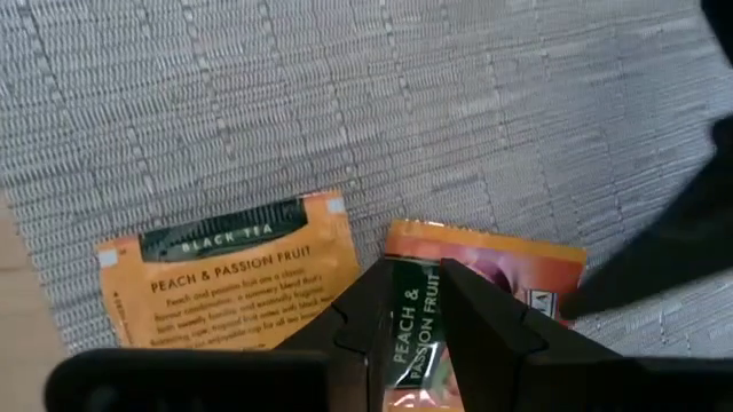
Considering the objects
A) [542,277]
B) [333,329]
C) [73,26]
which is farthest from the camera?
[542,277]

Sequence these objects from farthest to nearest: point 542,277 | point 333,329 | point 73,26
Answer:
point 542,277
point 73,26
point 333,329

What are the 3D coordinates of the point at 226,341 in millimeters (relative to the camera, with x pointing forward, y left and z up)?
(102, 40, -36)

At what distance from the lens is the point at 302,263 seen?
0.11 metres

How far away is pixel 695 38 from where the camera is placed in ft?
0.48

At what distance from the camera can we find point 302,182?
0.364 feet

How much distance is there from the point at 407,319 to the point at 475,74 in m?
0.08

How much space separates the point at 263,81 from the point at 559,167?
106mm

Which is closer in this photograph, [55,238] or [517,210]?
[55,238]

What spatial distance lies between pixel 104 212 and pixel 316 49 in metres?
0.07

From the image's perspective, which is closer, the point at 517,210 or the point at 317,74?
the point at 317,74

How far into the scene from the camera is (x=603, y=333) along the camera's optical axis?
14.6cm

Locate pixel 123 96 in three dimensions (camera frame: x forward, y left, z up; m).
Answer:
(0.097, 0.065, 0.030)

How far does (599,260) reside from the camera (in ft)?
0.47

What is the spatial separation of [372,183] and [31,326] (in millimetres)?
100

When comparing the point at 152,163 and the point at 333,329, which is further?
the point at 152,163

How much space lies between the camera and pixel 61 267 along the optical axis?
0.317 feet

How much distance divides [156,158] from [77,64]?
29 millimetres

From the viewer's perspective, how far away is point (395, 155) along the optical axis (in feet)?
0.39

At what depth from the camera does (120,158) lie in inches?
3.86

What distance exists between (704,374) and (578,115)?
12.2cm

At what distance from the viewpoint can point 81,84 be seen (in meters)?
0.09

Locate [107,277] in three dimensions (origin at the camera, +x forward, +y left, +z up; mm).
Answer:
(98, 70, -18)
